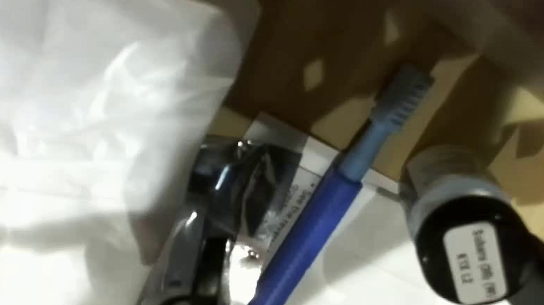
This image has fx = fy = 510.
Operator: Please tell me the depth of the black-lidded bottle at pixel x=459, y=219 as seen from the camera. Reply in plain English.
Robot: From the lens, the black-lidded bottle at pixel x=459, y=219 is about 5.5in away.
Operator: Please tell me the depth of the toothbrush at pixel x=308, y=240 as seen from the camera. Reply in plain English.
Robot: From the lens, the toothbrush at pixel x=308, y=240 is about 6.7in away.
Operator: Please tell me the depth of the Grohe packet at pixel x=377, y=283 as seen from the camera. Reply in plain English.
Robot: From the lens, the Grohe packet at pixel x=377, y=283 is about 7.8in away.
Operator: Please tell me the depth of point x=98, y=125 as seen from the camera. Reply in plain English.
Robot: From the lens, point x=98, y=125 is about 4.5in away.
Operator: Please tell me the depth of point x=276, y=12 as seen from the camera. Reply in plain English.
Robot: From the lens, point x=276, y=12 is about 5.7in away.
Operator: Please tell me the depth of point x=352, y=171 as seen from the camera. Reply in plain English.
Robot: From the lens, point x=352, y=171 is about 6.5in away.
